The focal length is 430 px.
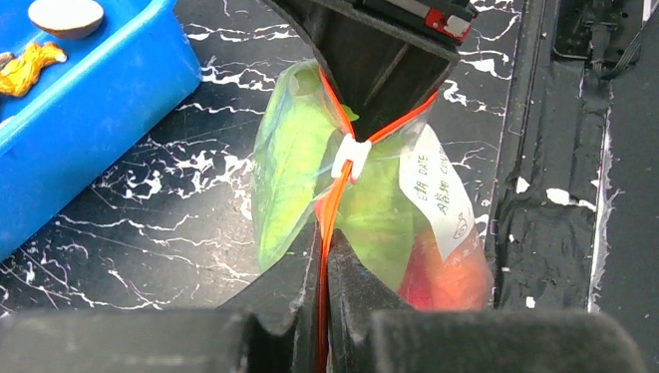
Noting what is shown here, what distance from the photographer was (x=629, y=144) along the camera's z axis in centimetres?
34.7

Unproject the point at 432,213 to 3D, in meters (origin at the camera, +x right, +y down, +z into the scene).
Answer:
(0.043, 0.012, 0.182)

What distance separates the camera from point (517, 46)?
40.2 centimetres

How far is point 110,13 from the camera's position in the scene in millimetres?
527

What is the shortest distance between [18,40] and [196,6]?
0.239 m

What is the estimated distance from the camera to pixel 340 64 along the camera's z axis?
19.3 cm

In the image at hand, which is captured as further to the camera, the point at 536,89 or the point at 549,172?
the point at 536,89

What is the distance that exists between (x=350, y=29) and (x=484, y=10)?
30.0cm

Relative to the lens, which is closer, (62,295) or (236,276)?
(236,276)

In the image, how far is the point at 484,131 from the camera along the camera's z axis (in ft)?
1.242

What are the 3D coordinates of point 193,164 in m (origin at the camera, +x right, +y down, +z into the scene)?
(-0.135, -0.022, 0.429)

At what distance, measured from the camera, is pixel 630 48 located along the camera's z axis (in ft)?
1.123

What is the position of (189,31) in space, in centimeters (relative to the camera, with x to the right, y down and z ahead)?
(-16.1, -17.9, 49.5)

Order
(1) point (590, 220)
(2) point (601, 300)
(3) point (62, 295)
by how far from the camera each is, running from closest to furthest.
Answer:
(2) point (601, 300) → (1) point (590, 220) → (3) point (62, 295)

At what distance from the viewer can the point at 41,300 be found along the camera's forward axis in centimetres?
41.1

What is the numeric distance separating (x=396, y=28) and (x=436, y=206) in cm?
7.5

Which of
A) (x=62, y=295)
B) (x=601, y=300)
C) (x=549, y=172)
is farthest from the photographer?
(x=62, y=295)

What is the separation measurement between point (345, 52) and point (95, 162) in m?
0.336

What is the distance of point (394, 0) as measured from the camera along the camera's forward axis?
0.172 metres

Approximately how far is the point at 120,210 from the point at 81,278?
0.072m

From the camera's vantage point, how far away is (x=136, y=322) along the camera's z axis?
0.112 ft

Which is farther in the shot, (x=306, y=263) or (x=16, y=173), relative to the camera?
(x=16, y=173)

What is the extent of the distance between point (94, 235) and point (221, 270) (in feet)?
0.475
